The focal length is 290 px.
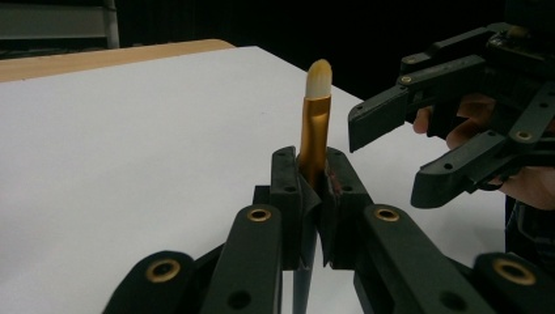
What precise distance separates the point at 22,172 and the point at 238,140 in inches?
7.30

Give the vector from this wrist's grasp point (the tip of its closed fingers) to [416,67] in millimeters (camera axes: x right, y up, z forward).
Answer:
(75, 62, 58)

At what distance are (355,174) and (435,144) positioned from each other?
0.41 meters

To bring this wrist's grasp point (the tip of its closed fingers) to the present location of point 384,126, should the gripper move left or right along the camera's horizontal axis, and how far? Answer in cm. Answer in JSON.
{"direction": "right", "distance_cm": 4.9}

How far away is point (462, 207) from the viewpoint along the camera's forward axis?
324 millimetres

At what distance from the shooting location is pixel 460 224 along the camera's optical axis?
0.30m

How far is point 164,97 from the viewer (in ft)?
1.15

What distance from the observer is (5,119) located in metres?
0.26

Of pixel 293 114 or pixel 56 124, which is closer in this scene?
pixel 56 124

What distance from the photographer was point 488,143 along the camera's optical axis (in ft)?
0.39

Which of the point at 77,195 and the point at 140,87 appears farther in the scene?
the point at 140,87

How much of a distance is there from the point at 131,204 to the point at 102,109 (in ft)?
0.47

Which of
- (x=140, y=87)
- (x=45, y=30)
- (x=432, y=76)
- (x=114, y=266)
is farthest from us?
(x=45, y=30)

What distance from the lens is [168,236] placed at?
0.21 meters

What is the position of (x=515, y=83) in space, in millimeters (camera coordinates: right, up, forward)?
(128, 40, 152)

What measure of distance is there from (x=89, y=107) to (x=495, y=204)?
18.91 inches

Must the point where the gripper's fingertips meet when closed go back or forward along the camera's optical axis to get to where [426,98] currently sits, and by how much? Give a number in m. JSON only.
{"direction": "forward", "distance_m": 0.052}

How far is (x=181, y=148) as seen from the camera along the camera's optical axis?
0.931 ft

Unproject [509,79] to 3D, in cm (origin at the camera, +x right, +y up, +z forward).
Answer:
(12.6, 4.3, 15.3)

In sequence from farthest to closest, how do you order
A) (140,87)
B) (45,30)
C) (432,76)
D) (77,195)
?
(45,30) → (140,87) → (77,195) → (432,76)

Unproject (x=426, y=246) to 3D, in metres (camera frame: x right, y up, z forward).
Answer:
(0.031, -0.019, 0.060)

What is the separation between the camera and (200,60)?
46.4 cm

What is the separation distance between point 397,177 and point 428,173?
24.0 centimetres

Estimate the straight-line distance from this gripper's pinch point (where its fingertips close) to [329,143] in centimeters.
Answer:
25.6

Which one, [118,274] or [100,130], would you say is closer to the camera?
[118,274]

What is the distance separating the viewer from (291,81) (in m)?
0.48

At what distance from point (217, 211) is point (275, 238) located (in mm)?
179
